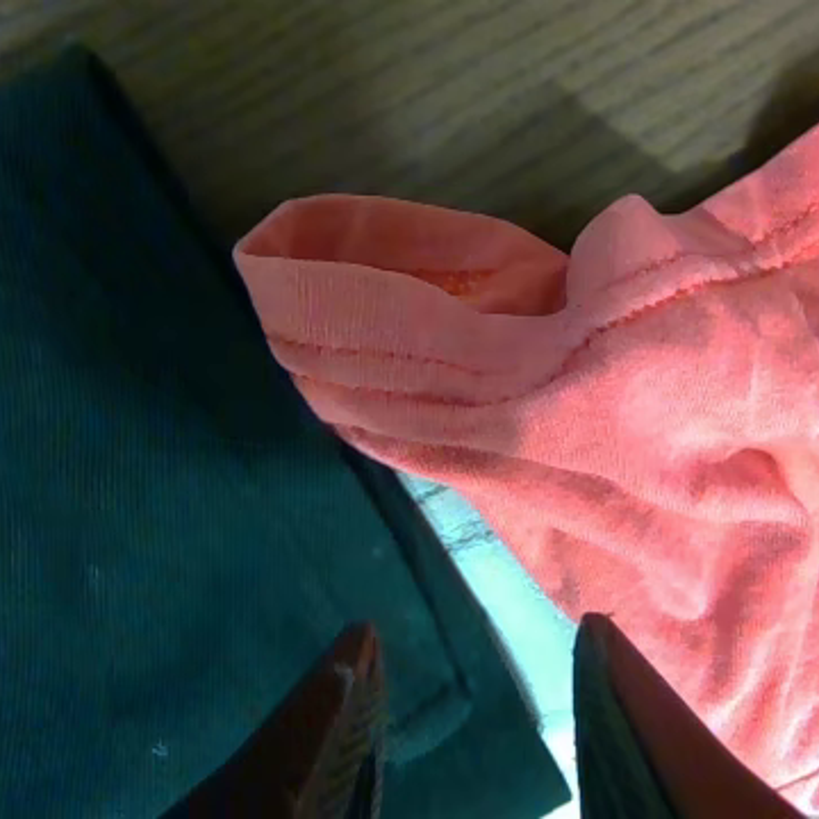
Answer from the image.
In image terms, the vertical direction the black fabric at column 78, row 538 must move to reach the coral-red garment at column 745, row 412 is up.
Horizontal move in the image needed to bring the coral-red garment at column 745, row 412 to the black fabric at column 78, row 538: left.
